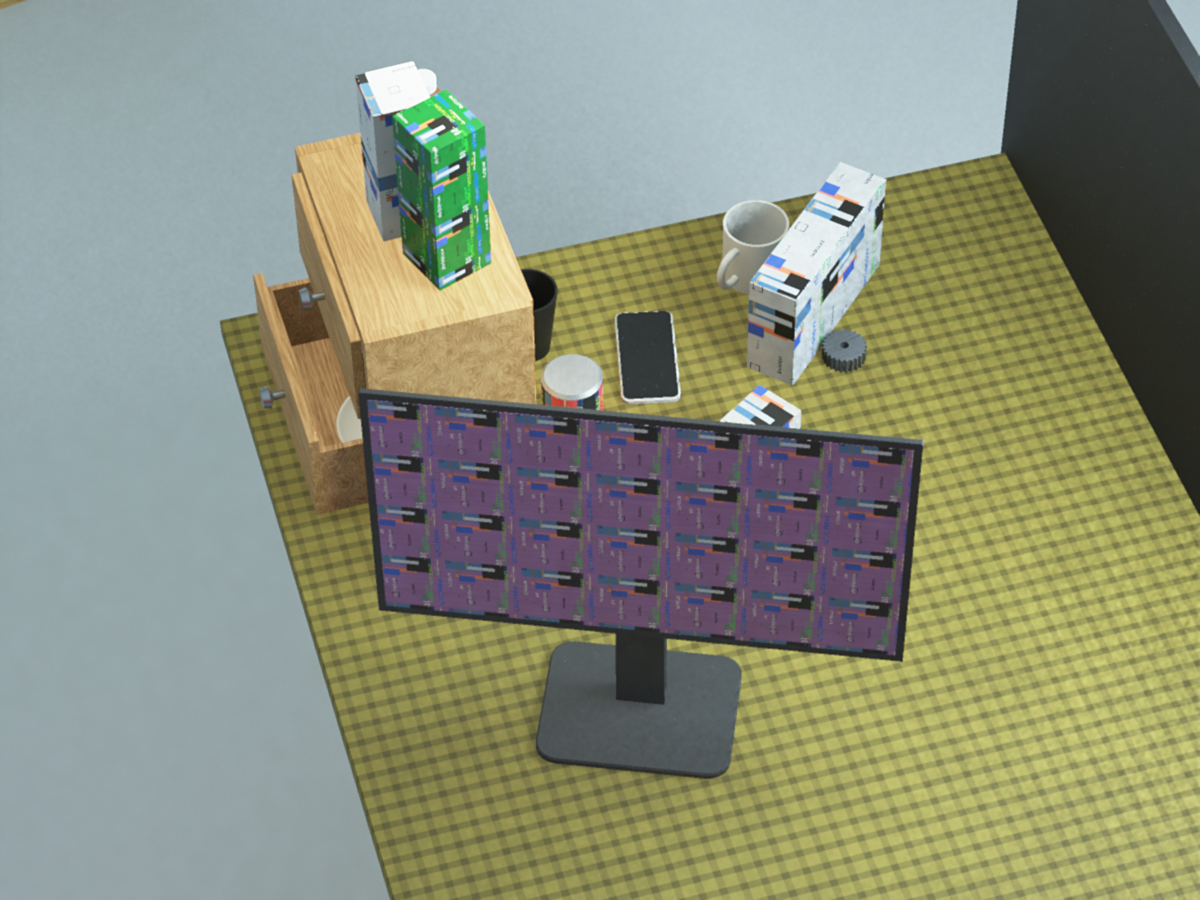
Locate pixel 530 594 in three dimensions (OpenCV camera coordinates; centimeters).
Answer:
(-7.6, 15.8, 367.2)

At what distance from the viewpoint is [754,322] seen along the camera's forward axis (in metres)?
4.09

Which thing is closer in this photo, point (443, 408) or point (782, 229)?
point (443, 408)

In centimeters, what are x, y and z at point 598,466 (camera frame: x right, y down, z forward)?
(-0.2, 1.7, 349.6)

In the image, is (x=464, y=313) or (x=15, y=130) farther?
(x=15, y=130)

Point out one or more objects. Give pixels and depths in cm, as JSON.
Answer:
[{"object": "gear", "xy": [844, 351], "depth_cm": 414.8}, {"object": "phone", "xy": [647, 357], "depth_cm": 416.2}]

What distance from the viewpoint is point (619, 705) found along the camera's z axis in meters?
3.81

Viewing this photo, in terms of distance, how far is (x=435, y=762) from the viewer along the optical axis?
3770mm

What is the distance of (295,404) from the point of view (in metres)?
3.93

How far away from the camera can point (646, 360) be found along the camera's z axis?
13.644 feet

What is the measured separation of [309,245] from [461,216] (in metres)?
0.28

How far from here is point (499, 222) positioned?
3.88 metres

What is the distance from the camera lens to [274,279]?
214.02 inches

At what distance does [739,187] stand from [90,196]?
3.524 feet

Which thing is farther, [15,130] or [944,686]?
[15,130]

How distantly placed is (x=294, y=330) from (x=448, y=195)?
1.639 feet

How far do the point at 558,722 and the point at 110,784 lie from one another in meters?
1.20

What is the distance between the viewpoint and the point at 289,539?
398.6 cm
